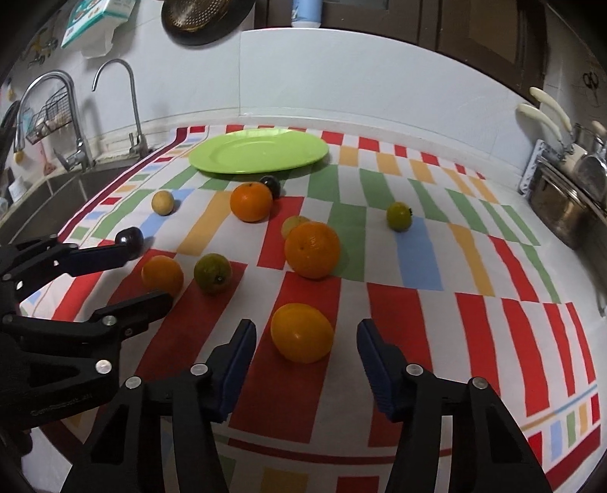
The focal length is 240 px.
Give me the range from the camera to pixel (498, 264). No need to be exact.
~196 millimeters
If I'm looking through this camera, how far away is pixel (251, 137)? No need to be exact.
~401 millimeters
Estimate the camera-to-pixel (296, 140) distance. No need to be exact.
~387 millimeters
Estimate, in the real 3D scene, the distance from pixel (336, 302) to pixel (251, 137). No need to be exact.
~364 millimeters
